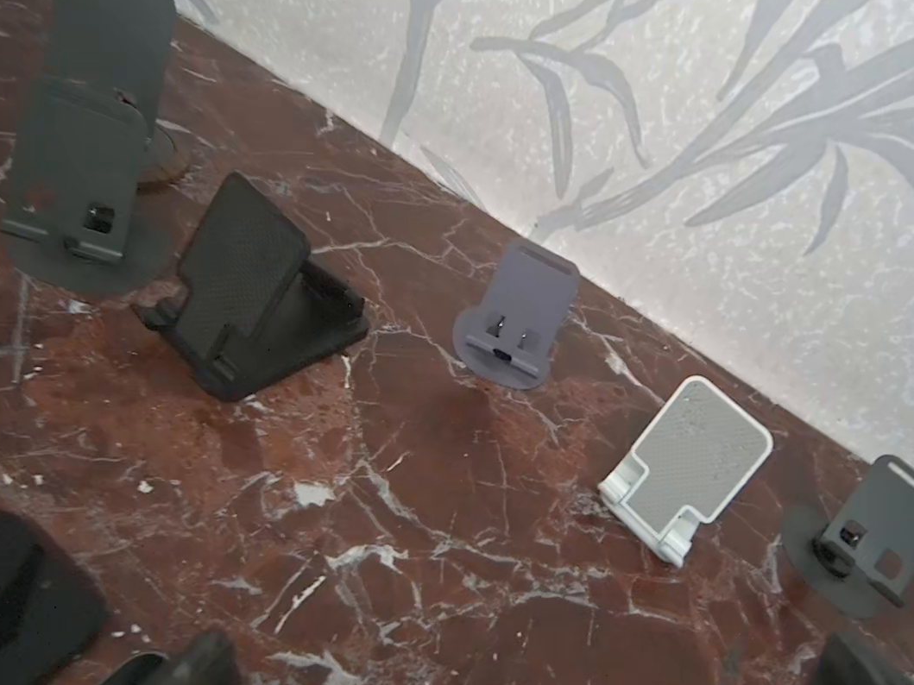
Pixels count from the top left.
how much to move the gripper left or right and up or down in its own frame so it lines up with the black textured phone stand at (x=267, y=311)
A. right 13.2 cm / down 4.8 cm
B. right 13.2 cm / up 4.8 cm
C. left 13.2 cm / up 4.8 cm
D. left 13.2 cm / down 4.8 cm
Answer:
D
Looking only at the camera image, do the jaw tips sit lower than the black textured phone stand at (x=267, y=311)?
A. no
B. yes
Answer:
B
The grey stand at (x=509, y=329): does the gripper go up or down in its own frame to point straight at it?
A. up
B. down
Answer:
B
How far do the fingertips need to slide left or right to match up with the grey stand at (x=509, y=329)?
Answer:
left 0.3 cm
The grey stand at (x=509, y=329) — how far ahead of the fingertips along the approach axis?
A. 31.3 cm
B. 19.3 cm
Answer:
A
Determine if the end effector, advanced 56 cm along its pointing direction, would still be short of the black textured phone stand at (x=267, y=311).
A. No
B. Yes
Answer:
A
